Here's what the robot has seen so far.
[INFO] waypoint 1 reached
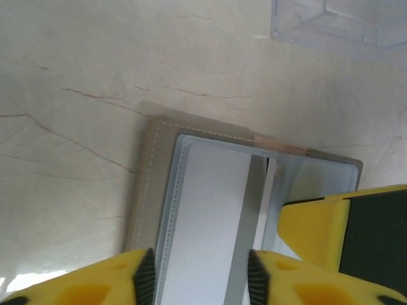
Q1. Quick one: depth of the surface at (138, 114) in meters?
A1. 0.126 m

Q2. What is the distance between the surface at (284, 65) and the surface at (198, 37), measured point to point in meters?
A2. 0.056 m

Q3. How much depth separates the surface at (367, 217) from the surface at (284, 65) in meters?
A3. 0.053 m

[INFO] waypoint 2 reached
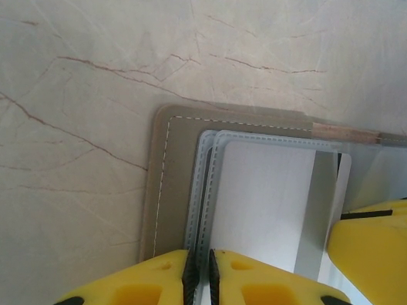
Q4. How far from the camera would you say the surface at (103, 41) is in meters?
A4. 0.073 m

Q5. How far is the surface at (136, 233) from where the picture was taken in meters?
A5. 0.089 m

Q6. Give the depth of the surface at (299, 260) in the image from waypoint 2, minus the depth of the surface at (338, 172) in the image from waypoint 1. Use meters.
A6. -0.069 m

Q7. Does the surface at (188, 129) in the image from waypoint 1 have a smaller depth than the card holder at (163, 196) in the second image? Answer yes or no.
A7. no

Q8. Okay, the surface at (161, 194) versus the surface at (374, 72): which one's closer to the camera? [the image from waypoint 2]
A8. the surface at (161, 194)

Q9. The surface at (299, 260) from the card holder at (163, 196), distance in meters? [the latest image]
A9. 0.064 m

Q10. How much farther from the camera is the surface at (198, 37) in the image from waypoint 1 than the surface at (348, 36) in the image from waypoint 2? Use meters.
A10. 0.023 m

